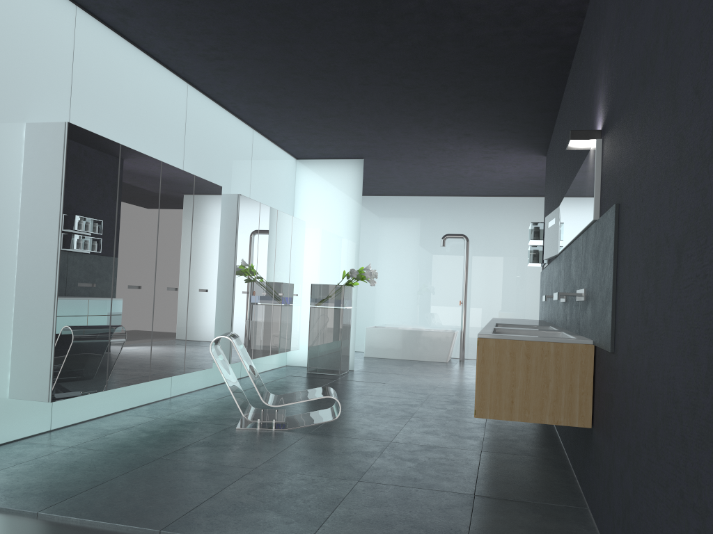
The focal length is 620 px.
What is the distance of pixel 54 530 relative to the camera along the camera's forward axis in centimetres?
326

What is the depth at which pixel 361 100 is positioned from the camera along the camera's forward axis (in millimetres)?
7799

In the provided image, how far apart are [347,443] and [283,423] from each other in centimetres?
73

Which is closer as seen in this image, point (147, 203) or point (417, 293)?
point (147, 203)

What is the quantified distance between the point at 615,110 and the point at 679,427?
2.16 metres

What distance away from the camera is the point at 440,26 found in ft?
18.4

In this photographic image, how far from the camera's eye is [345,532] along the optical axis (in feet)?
11.1

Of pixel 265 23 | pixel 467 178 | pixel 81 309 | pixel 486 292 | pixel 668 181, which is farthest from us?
pixel 486 292

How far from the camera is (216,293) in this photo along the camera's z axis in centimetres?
749

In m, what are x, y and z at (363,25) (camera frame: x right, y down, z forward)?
(0.07, -2.34, 5.66)

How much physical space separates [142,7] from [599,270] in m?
4.49

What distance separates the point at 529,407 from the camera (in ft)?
13.2

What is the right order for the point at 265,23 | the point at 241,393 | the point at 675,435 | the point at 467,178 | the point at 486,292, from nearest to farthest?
the point at 675,435, the point at 265,23, the point at 241,393, the point at 467,178, the point at 486,292

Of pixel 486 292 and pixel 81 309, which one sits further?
pixel 486 292

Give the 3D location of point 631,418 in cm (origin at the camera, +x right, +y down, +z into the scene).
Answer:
(125, 63, 280)

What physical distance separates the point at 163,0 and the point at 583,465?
16.6ft

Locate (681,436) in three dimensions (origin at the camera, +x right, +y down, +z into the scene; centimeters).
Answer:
(106, 51, 202)

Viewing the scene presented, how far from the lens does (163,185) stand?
6252 mm

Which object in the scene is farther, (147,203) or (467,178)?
(467,178)

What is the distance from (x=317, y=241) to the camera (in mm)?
11144

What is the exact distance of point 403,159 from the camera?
11.0m

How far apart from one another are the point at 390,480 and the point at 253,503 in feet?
3.49

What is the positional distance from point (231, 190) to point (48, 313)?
4205 millimetres
